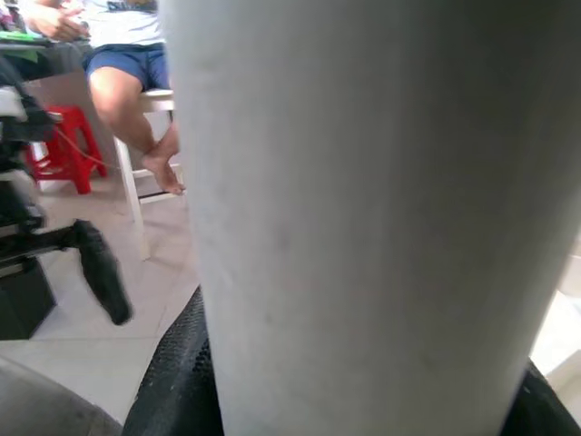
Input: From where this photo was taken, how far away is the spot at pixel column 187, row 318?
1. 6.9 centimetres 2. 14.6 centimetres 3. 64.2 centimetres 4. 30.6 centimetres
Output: 1.
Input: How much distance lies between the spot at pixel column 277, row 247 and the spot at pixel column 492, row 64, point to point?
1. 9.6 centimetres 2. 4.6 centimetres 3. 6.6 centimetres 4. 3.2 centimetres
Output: 4.
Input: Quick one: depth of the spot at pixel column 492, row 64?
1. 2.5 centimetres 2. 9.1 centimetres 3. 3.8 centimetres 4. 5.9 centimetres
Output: 3.
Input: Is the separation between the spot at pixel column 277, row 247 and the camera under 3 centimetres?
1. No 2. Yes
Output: 1.
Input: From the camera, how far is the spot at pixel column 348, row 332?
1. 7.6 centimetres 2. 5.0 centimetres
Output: 2.
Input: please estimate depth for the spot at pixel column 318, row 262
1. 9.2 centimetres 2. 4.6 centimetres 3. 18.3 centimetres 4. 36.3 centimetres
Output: 2.
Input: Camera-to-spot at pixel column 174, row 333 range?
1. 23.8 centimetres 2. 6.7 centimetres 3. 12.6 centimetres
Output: 2.
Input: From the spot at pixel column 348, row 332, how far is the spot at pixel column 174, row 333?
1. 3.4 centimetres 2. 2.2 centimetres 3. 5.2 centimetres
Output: 1.
